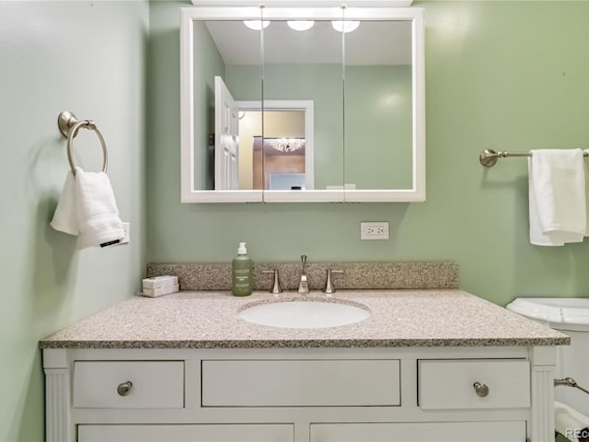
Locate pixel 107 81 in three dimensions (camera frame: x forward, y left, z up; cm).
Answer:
(113, 63, 47)

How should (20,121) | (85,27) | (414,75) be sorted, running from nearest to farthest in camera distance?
(20,121)
(85,27)
(414,75)

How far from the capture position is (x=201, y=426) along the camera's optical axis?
829 millimetres

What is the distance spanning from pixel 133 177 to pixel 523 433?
149cm

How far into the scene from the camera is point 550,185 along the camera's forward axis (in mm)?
1272

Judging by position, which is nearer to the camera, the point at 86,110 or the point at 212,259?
the point at 86,110

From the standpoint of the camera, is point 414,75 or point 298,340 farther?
point 414,75

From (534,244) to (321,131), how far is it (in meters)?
1.02

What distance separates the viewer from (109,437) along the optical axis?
2.76 ft

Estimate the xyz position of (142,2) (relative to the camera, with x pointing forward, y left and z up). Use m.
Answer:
(1.38, 0.63, 0.90)

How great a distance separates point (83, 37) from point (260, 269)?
0.98 meters

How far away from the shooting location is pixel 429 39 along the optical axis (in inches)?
55.8

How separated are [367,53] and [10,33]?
1151 millimetres

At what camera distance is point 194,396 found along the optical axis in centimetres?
83

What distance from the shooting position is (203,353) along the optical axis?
0.84 metres

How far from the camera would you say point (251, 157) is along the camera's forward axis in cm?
137

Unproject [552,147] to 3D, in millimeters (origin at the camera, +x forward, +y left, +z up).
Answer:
(1401, -1109, 314)

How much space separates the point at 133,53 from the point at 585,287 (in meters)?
2.11

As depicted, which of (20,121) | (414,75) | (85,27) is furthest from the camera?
(414,75)

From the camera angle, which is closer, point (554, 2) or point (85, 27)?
point (85, 27)

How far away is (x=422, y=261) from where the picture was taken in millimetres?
1412

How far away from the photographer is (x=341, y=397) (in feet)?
2.72

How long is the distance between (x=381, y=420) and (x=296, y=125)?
1.07 meters
